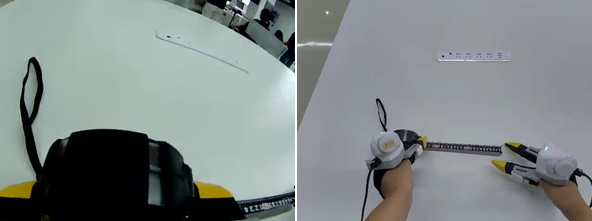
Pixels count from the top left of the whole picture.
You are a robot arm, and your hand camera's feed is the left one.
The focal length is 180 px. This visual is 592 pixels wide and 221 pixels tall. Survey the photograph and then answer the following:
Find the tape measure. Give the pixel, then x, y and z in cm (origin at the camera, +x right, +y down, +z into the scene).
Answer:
(112,184), at (-1.2, 2.7, 5.9)

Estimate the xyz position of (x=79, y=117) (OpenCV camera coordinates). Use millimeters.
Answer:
(-68, 7, 168)

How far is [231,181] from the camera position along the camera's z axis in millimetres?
176

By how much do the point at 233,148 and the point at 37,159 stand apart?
22.5 cm

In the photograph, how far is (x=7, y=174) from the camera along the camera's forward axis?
4.06 inches

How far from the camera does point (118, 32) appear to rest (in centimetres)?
33.7

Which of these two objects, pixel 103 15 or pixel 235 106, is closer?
pixel 235 106

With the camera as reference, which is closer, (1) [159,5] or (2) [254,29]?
(1) [159,5]

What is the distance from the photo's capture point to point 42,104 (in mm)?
162

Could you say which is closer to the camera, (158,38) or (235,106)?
(235,106)

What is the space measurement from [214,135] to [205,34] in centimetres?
47.7

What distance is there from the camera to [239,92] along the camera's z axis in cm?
33.4

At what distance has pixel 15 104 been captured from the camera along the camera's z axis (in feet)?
0.49

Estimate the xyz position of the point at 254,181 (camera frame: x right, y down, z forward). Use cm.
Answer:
(14.4, 9.3, 18.7)

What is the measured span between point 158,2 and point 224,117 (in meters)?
0.75

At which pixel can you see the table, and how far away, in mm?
(29, 102), 157 mm

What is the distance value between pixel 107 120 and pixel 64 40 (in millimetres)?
179

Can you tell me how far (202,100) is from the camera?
264mm

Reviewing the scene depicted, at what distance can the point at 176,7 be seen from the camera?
2.621ft
